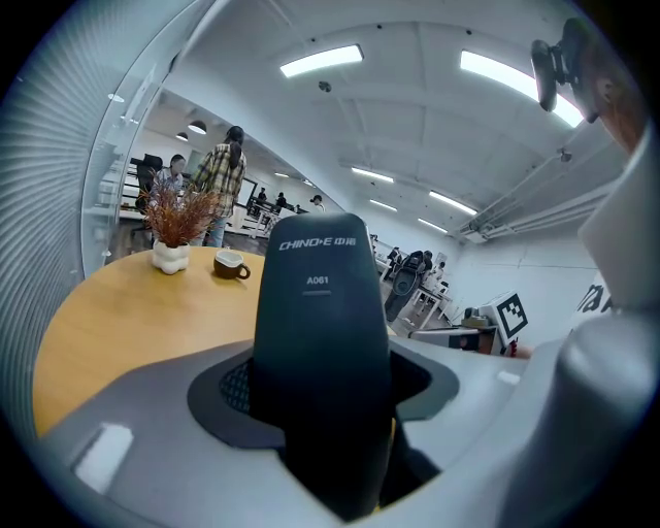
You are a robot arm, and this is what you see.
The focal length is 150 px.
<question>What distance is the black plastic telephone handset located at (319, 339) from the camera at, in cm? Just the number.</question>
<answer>7.2</answer>
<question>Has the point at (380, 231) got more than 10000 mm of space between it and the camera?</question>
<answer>no</answer>
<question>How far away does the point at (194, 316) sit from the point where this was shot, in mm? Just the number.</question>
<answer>266</answer>
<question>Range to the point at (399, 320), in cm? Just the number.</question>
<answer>291.1</answer>
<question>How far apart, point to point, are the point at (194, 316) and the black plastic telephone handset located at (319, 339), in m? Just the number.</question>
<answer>0.348</answer>
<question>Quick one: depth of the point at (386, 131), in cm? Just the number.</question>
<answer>286.2</answer>
